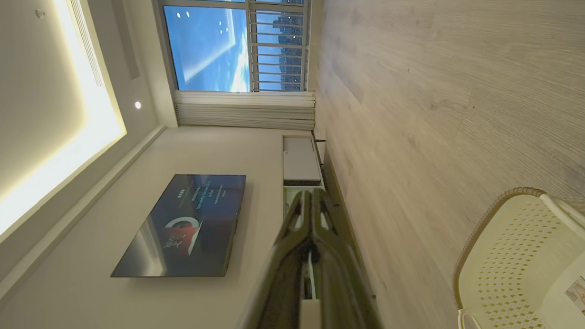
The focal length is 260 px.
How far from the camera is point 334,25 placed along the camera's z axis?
245.2cm

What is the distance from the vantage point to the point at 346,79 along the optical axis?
2.010 m

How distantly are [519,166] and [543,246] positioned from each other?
16.9cm

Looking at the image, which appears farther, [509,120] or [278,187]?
[278,187]

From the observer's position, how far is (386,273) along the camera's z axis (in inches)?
50.18

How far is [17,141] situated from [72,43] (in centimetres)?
124.2

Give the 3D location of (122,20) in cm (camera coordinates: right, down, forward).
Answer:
(-208.8, -176.4, 323.5)

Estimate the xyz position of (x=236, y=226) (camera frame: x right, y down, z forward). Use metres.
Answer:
(-0.438, 0.489, 2.111)

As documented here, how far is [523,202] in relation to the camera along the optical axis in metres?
0.392

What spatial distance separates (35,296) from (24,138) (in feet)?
4.442

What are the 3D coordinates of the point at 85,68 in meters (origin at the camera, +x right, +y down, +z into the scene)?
(-2.257, -1.048, 2.919)

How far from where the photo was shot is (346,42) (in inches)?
80.16

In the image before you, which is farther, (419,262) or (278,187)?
(278,187)

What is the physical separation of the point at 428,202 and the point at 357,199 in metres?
0.889

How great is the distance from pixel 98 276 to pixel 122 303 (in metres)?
0.334

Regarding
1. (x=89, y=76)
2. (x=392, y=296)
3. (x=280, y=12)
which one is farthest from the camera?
(x=280, y=12)

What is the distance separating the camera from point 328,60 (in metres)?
2.806

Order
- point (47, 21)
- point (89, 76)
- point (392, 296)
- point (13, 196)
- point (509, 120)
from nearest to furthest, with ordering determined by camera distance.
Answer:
point (509, 120) → point (392, 296) → point (13, 196) → point (47, 21) → point (89, 76)

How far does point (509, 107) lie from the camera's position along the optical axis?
1.778 ft

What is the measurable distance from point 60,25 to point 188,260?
2.829m

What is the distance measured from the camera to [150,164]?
302.9 cm

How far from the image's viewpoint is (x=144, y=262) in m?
1.772

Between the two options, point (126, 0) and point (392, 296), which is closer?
point (392, 296)
